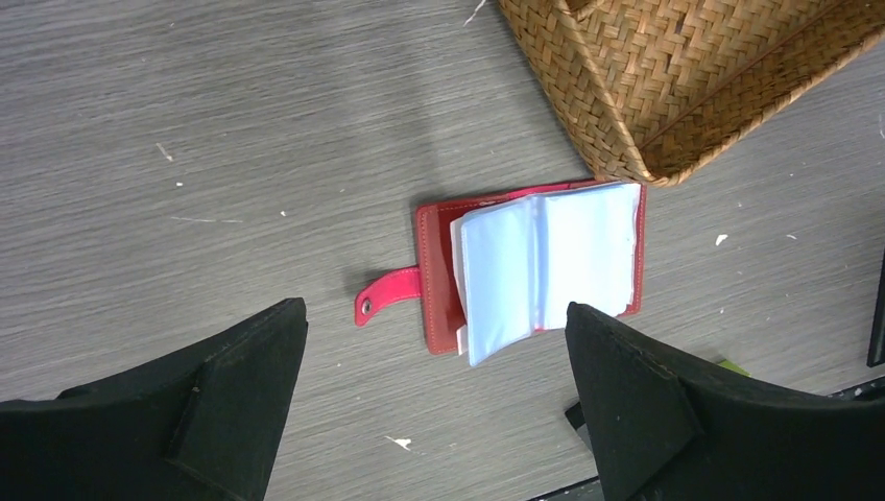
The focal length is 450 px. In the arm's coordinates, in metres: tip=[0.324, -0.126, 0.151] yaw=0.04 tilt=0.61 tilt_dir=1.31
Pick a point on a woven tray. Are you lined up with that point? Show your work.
Woven tray: at (668, 73)
Where the gripper would land if it went straight down: (391, 219)
Error right in the picture ~ 0.176 m
Error up in the picture ~ 0.087 m
Picture right, in the arm's axes = (cos(yaw), sin(yaw)) = (cos(0.04), sin(0.04)) = (0.999, 0.040)
Picture up, in the arm's axes = (-sin(yaw), cos(yaw)) = (-0.040, 0.999)
Move = error right * picture right + error up * picture up = 0.176 * (0.999, 0.040) + 0.087 * (-0.040, 0.999) = (0.172, 0.094) m
Goal = tip + move = (0.324, -0.126) + (0.172, 0.094) = (0.496, -0.032) m
Length of the move = sqrt(0.172**2 + 0.094**2) = 0.196 m
Lined up (within 0.02 m)? 0.196 >= 0.02, so no
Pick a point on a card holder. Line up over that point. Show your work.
Card holder: at (425, 281)
Where the gripper would land if it went straight down: (391, 219)
Error right in the picture ~ 0.020 m
Error up in the picture ~ -0.041 m
Picture right, in the arm's axes = (cos(yaw), sin(yaw)) = (cos(0.04), sin(0.04)) = (0.999, 0.040)
Picture up, in the arm's axes = (-sin(yaw), cos(yaw)) = (-0.040, 0.999)
Move = error right * picture right + error up * picture up = 0.020 * (0.999, 0.040) + (-0.041) * (-0.040, 0.999) = (0.022, -0.040) m
Goal = tip + move = (0.324, -0.126) + (0.022, -0.040) = (0.346, -0.166) m
Length of the move = sqrt(0.022**2 + (-0.040)**2) = 0.046 m
Lined up to begin with (within 0.02 m)? 0.046 >= 0.02, so no
